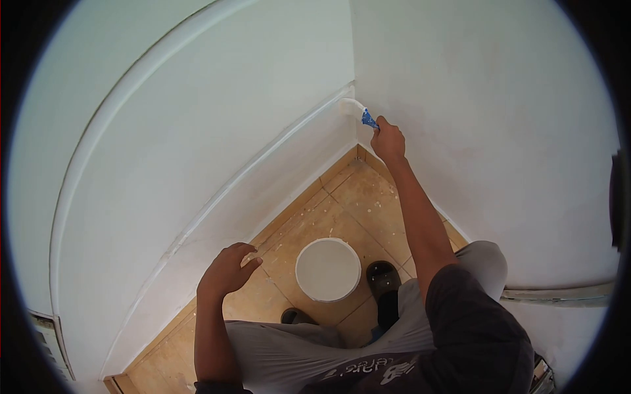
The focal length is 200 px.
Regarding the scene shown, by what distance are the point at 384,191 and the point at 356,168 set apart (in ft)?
0.497

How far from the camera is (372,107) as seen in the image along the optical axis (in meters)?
0.485

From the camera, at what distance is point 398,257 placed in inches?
27.30

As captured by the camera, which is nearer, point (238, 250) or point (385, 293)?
point (238, 250)

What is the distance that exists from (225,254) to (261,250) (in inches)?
18.26

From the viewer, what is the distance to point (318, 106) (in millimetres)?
488

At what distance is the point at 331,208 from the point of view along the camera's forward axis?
792mm

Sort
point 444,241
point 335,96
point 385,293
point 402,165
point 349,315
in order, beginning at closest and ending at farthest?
point 444,241, point 402,165, point 335,96, point 385,293, point 349,315

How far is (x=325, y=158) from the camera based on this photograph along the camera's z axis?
0.673 meters

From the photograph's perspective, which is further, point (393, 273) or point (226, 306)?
point (226, 306)

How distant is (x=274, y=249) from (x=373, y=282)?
40.2cm

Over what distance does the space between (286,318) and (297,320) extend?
0.144 ft

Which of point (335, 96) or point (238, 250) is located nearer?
point (238, 250)

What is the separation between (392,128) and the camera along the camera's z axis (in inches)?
16.89

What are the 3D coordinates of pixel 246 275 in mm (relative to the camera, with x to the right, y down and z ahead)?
(-128, 137, 338)

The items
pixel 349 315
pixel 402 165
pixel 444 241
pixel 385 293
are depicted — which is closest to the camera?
pixel 444 241

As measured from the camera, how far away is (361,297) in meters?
0.660

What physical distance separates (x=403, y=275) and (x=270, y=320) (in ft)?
1.760

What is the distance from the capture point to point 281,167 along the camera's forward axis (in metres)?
0.562

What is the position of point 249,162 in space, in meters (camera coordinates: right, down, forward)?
(-0.163, -0.093, 0.468)

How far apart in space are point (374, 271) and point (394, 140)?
0.454 meters

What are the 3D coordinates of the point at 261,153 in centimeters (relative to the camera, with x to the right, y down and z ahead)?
(-13.5, -11.6, 47.2)

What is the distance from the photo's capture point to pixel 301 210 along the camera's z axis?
2.657 ft
